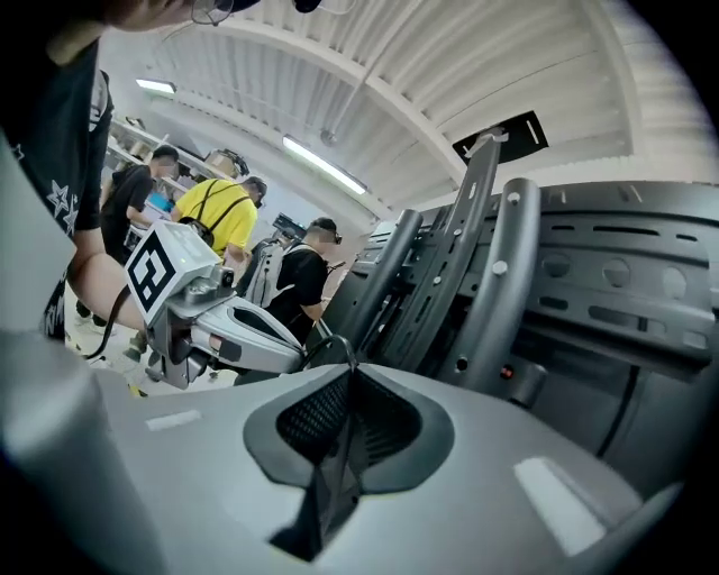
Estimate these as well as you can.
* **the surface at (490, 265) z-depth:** 5.5 in
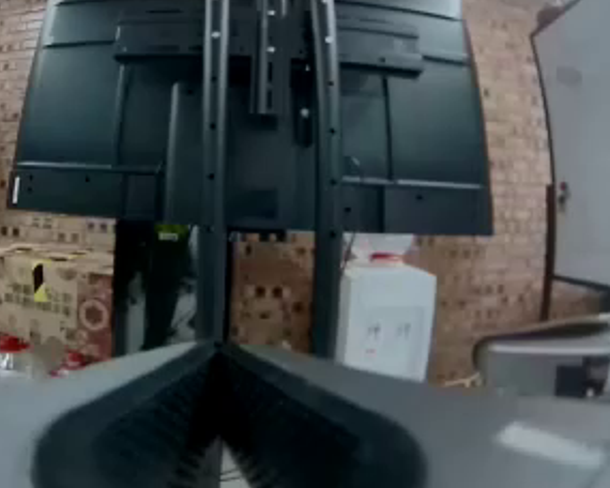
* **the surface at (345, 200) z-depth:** 26.6 in
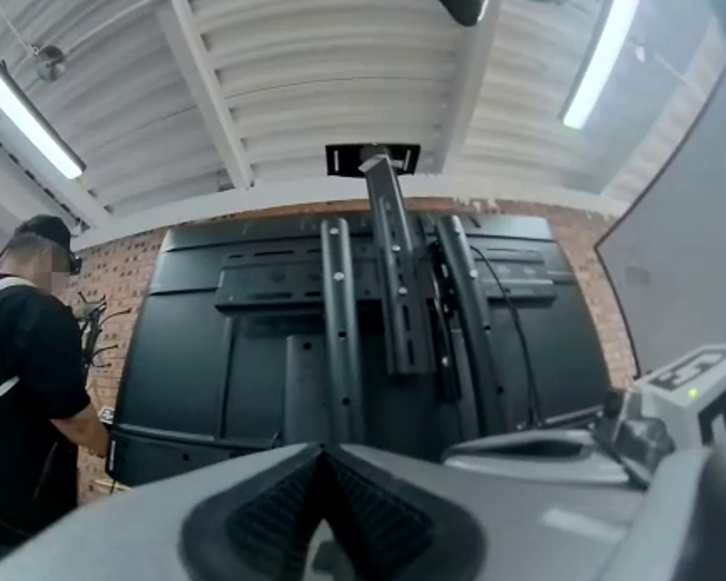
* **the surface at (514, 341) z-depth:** 19.0 in
